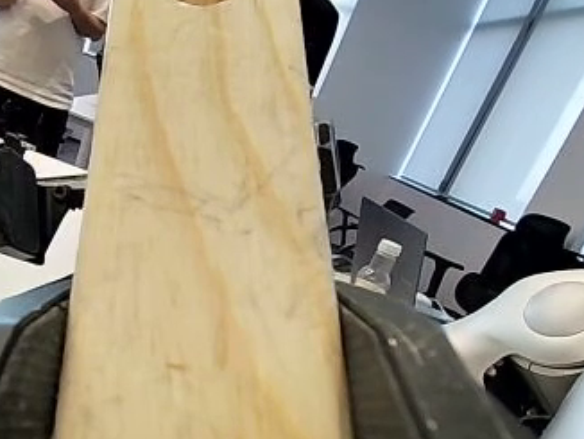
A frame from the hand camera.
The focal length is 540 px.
* **estimated depth of the spot at pixel x=68, y=423 (inches):** 2.6
* **estimated depth of the spot at pixel x=248, y=407 (inches):** 2.7
* **estimated depth of the spot at pixel x=240, y=386 (inches):** 2.8
